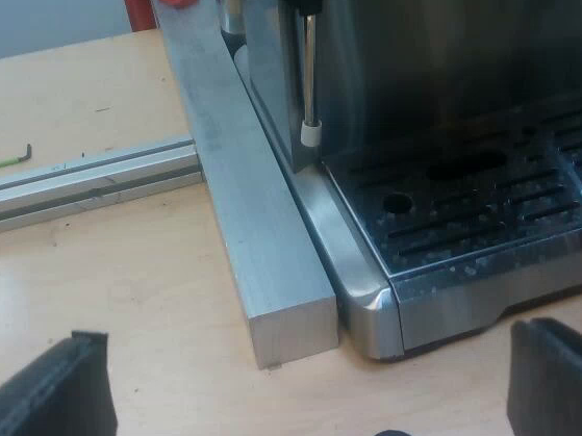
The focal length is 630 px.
Going straight from the tabletop near (103, 285) to the espresso machine near (435, 58) covers 0.265 metres.
For the spot at pixel (111, 82) versus the tabletop near (103, 285), the deeper object is the spot at pixel (111, 82).
The depth of the espresso machine near (435, 58) is 0.400 metres.
The camera sees the spot at pixel (566, 130) at a depth of 0.436 metres.
Depth-wise, of the spot at pixel (38, 1) and the spot at pixel (495, 32), the nearer is the spot at pixel (495, 32).
The image puts the spot at pixel (38, 93) at a depth of 0.615 metres.
The image puts the spot at pixel (272, 68) at a depth of 0.411 metres.
The spot at pixel (570, 411) has a depth from the camera of 0.096 metres.
